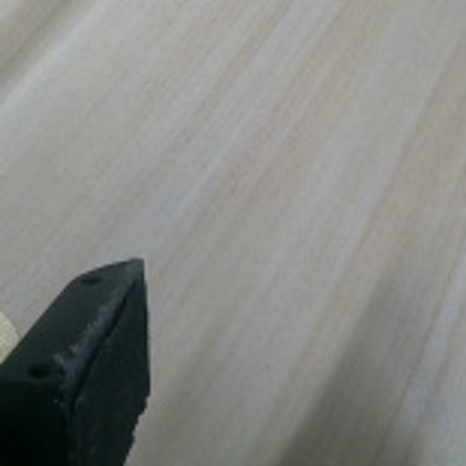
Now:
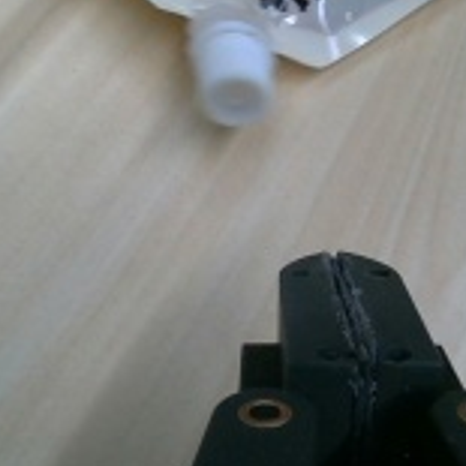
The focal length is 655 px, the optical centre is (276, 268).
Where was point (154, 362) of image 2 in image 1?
[230, 322]
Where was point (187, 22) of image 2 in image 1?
moved
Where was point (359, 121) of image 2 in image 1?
[452, 65]
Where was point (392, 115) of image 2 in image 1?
out of view
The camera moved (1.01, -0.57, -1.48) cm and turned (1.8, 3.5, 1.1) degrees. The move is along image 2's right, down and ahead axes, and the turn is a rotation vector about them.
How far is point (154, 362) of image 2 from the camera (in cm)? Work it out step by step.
In image 1: (230, 322)
Lens distortion: small
Corrected for the turn = (230, 322) rotated by (-1.8, -3.5, -1.1) degrees = (191, 344)
Disparity in x = 191 − 154 = 37 px
Pixels from centre = 191 − 276 = -85 px
Depth = (focal length × move right − pixels from centre × move ahead) / disparity = (655 × 1.01 − (-85) × (-1.48)) / 37 = (661.55 − 125.8) / 37 = 535.75 / 37 = 14.5 cm
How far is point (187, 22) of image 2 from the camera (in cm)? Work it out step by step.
In image 1: it moved, so can't triangulate
Estimated depth ≈ 17.9 cm
